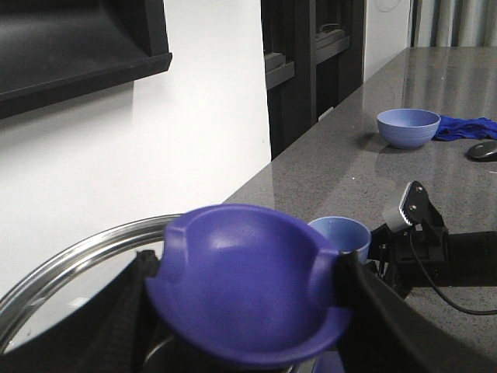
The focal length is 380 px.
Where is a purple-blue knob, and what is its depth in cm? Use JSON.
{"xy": [249, 287], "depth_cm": 11.4}
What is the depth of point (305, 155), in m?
0.973
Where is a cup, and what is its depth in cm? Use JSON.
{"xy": [341, 238], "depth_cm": 51.7}
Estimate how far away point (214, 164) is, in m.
0.752
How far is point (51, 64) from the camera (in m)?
0.388
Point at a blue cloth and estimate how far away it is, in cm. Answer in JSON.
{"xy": [465, 127], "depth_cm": 98.7}
